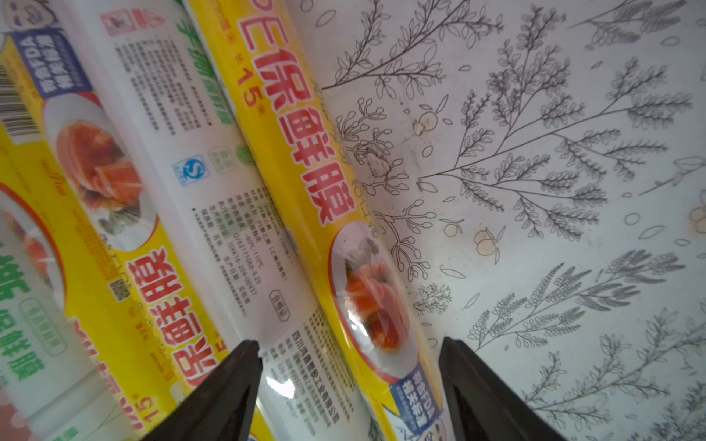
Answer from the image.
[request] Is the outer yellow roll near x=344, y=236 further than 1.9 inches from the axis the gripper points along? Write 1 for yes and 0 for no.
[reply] 0
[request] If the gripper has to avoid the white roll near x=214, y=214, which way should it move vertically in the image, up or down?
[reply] down
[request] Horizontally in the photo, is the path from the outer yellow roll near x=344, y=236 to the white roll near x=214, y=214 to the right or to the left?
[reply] left
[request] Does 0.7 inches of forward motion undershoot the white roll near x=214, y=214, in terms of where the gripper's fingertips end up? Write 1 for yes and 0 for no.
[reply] 1
